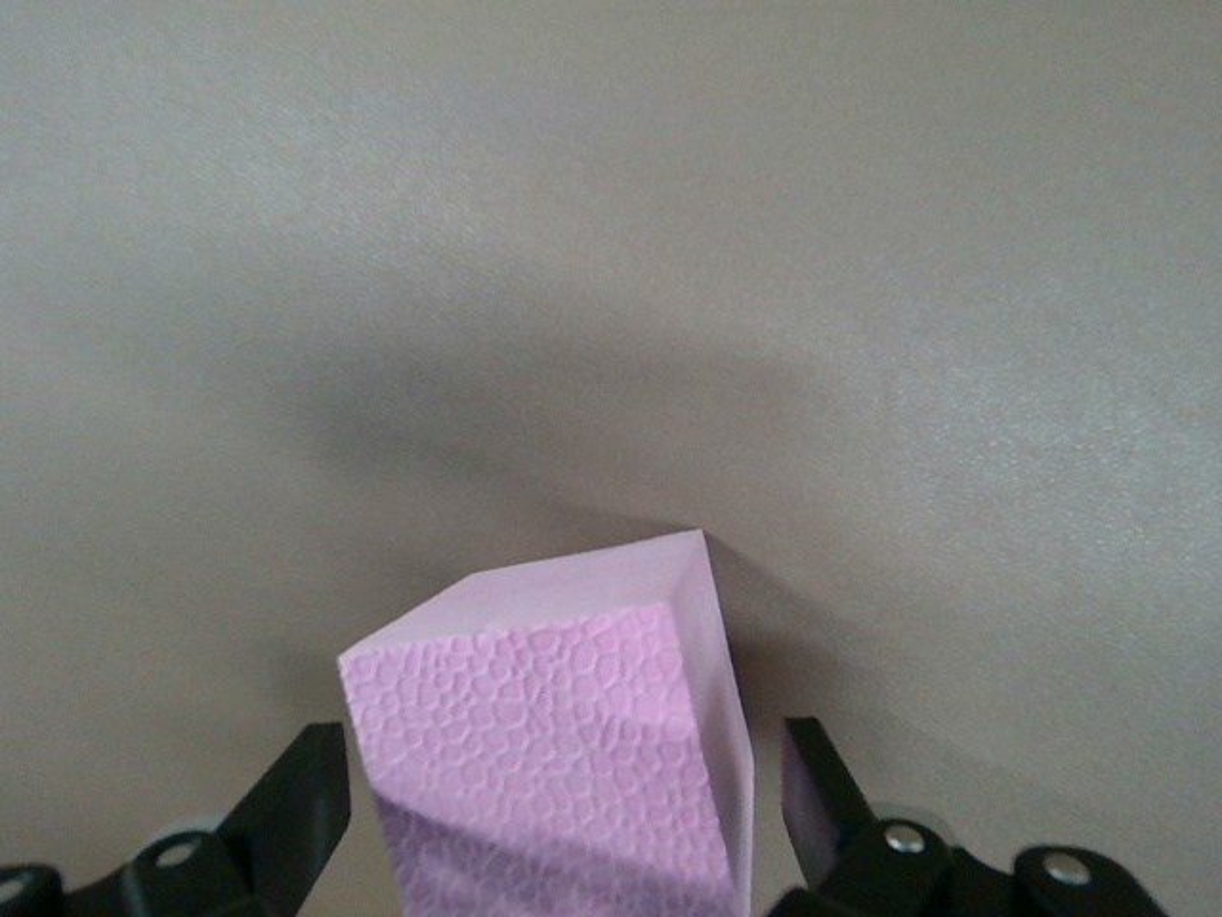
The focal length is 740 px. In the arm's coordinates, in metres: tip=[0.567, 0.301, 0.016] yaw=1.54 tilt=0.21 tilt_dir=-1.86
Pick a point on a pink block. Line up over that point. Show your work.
Pink block: pixel (554, 755)
Where the gripper would land: (567, 730)
Offset right in the picture ≈ 0.010 m
Offset up in the picture ≈ 0.015 m, after correcting for the viewing angle (in raw pixels, the point is below the landing spot)
Picture right, in the arm's axes = (cos(yaw), sin(yaw)) = (cos(1.54), sin(1.54)) = (0.031, 1.000)
Picture up, in the arm's axes = (-sin(yaw), cos(yaw)) = (-1.000, 0.031)
Move = offset right × picture right + offset up × picture up = 0.010 × (0.031, 1.000) + 0.015 × (-1.000, 0.031) = (-0.015, 0.010) m
Target = tip + move = (0.567, 0.301) + (-0.015, 0.010) = (0.552, 0.311) m
Length of the move = √((-0.015)² + 0.010²) = 0.018 m
Lined up already (within 0.02 m)? 0.018 < 0.02, so yes
